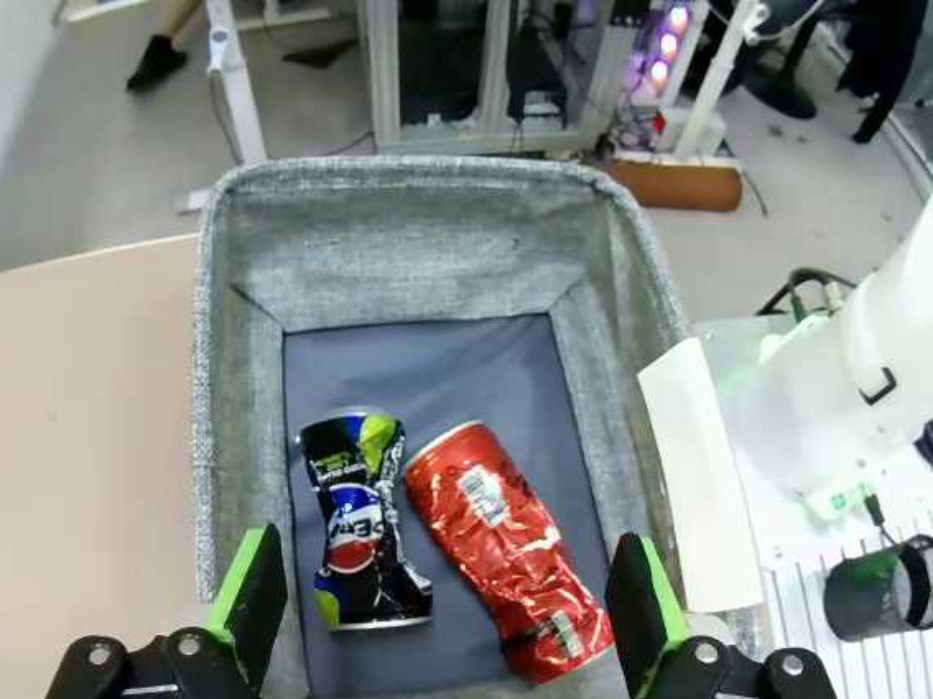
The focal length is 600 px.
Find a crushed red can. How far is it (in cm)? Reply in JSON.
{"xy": [484, 517], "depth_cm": 26.6}
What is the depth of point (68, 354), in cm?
33.6
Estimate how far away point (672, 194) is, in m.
1.39
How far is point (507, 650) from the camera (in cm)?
26.9
